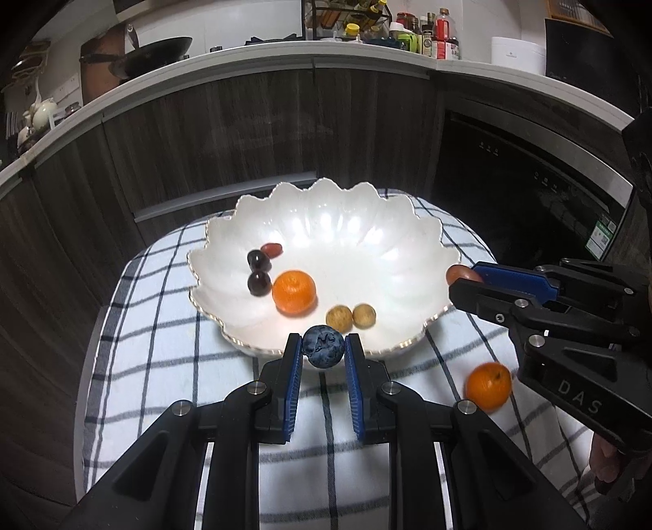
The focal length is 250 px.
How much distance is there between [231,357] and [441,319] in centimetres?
22.5

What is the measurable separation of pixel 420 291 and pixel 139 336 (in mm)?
327

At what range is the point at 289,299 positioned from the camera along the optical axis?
240 mm

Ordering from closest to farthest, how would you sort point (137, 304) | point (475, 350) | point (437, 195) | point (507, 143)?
point (475, 350) < point (137, 304) < point (507, 143) < point (437, 195)

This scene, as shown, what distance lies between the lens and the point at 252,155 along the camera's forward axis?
601 millimetres

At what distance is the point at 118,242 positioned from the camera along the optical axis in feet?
2.043

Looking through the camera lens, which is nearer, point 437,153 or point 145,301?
point 145,301

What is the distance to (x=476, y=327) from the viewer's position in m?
0.238

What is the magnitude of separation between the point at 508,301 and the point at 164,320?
1.059 ft

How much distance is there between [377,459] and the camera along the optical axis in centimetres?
15.6

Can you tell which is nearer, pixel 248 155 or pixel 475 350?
pixel 475 350

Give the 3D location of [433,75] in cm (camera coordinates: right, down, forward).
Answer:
(33.7, -61.4, 51.5)

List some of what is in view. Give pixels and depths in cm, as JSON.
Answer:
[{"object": "white scalloped bowl", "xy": [367, 244], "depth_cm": 33.8}, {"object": "red fruit", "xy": [272, 250], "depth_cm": 31.7}, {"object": "blueberry", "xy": [324, 345], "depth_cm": 11.6}, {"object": "checked cloth", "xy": [163, 367], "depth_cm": 21.2}]

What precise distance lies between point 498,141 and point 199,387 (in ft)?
2.437

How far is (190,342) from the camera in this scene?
0.774ft

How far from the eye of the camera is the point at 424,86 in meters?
0.542

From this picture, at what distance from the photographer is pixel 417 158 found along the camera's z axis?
721 millimetres

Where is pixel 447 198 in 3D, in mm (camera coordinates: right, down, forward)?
(407, -258, 715)
